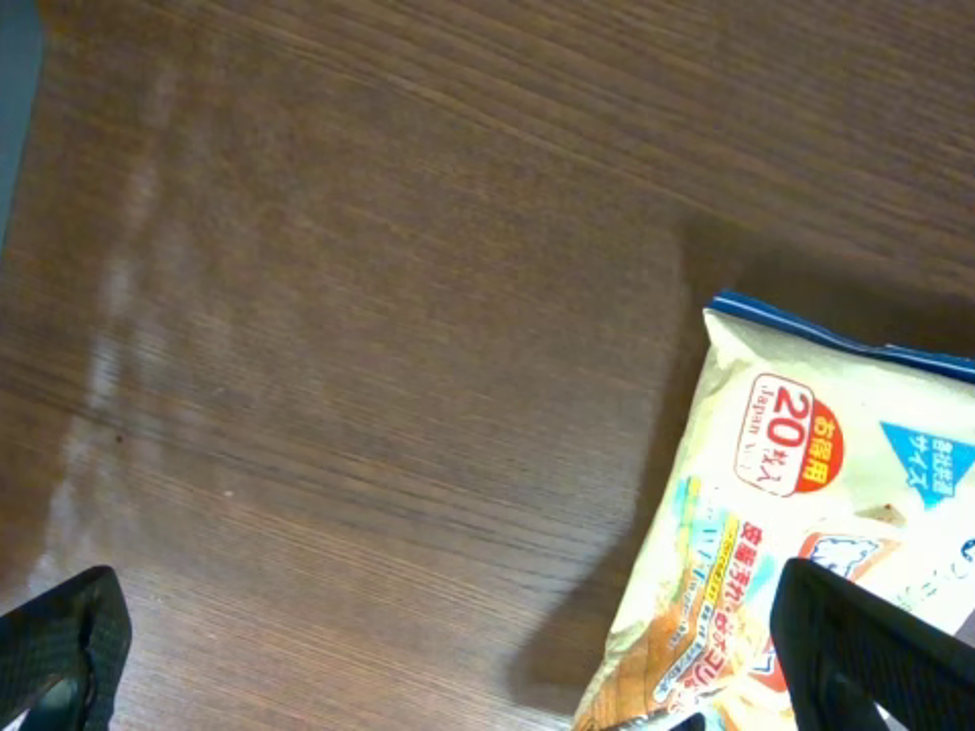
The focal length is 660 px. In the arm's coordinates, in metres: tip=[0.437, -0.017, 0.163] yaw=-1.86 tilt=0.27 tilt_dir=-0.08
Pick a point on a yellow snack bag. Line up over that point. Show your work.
Yellow snack bag: pixel (866, 457)
Going straight down, the gripper lands at: (477, 370)
Gap right in the picture: about 0.128 m
Gap up in the picture: about -0.018 m
Picture right, in the arm's axes = (cos(yaw), sin(yaw)) = (cos(-1.86), sin(-1.86)) = (-0.285, -0.958)
Picture up, in the arm's axes = (-sin(yaw), cos(yaw)) = (0.958, -0.285)
Move = gap right * picture right + gap up * picture up = 0.128 * (-0.285, -0.958) + (-0.018) * (0.958, -0.285) = (-0.054, -0.117) m
Target = tip + move = (0.437, -0.017) + (-0.054, -0.117) = (0.383, -0.134) m
Distance to move = sqrt((-0.054)^2 + (-0.117)^2) = 0.129 m
Lined up to begin with (within 0.02 m)? 0.129 >= 0.02, so no
